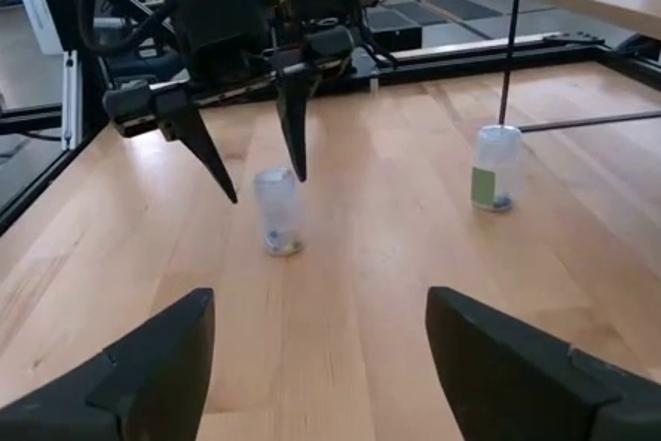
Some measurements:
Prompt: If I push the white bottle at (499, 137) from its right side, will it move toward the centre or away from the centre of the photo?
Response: Toward the centre.

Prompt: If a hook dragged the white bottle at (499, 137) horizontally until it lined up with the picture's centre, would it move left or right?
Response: Left.

